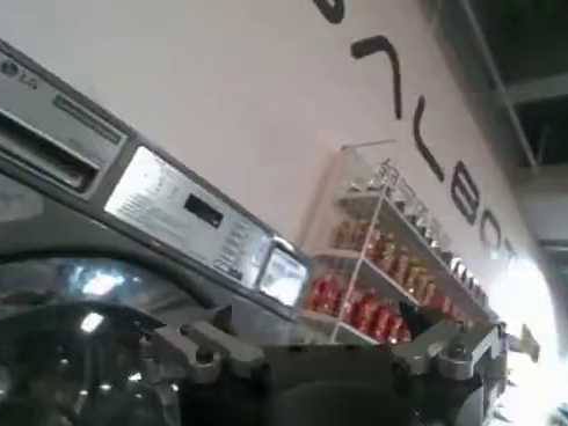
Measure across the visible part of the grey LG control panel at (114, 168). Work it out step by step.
Actual size ~ 13.2 cm
Opposite edges: (87, 214), (136, 132)
Size in pixels = sqrt((136 - 87)**2 + (214 - 132)**2) = 96 px
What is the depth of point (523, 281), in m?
5.618
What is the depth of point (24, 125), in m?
0.463
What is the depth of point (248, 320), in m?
0.724
